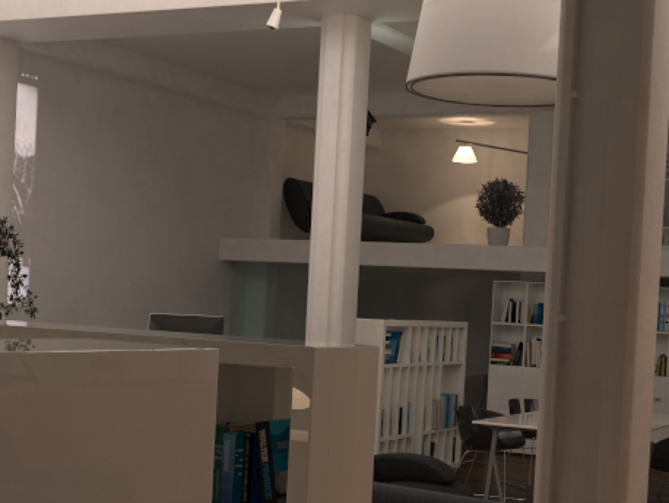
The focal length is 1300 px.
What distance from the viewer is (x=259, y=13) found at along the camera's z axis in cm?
1356

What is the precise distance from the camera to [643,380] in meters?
5.52

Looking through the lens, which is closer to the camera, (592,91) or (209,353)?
(209,353)

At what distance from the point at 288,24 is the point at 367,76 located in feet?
3.59

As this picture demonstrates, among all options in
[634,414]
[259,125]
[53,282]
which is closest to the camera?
[634,414]

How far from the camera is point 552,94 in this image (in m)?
9.35

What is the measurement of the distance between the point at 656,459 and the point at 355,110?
15.2 feet

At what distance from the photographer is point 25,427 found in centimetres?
337

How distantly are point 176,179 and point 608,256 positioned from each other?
1446 cm

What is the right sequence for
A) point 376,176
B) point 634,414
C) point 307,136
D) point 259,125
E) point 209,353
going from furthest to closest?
point 376,176
point 307,136
point 259,125
point 634,414
point 209,353

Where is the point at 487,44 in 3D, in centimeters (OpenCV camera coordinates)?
(102, -138, 872)

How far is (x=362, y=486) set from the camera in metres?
5.10

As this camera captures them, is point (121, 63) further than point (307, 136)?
No

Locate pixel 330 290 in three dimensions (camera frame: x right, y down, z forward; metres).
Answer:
(-0.04, 0.40, 13.26)

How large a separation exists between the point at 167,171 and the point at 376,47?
419 cm

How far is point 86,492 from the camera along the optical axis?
11.8ft

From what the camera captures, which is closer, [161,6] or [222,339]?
[222,339]

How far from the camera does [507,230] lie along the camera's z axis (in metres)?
19.9

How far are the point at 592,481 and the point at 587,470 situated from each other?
0.05 metres

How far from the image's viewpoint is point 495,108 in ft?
63.5

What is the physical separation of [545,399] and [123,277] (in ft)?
44.0

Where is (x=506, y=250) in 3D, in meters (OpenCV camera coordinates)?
(2.42, -0.01, 18.20)

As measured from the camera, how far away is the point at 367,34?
13.6m
